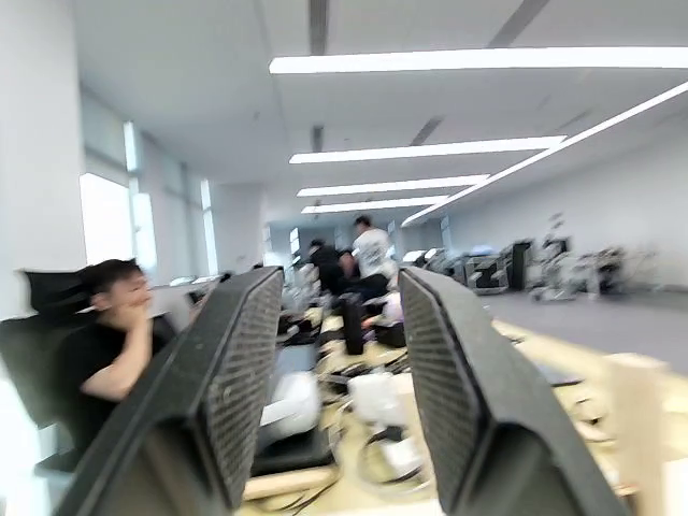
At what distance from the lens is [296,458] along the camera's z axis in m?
0.53

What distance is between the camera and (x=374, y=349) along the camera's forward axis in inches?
48.16

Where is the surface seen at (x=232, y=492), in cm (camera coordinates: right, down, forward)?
(-2.1, 4.4, 6.4)

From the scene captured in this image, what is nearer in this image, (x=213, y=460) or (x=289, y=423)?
(x=213, y=460)

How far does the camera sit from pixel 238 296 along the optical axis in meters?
0.07

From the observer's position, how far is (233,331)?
0.212 ft

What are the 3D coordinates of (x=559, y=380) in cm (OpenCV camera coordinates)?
(50.8, 26.6, 76.4)

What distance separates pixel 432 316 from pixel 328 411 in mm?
705

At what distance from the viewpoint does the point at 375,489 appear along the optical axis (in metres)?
0.47

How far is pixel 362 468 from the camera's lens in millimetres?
514

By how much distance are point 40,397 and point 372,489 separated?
1.02m

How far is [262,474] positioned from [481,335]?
0.57m

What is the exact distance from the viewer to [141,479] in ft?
0.15

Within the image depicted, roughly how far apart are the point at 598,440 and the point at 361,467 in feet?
1.26

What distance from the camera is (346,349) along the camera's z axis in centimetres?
118.9

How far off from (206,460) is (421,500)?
1.594ft

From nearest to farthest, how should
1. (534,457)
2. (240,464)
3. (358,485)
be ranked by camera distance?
(534,457) → (240,464) → (358,485)

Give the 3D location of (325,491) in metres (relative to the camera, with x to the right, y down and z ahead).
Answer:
(-0.025, 0.329, 0.476)

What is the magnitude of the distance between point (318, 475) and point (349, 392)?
303 mm

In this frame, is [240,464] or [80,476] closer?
[80,476]

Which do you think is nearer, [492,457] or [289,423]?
[492,457]

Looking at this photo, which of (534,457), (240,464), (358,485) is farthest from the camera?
(358,485)

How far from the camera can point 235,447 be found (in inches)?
2.53
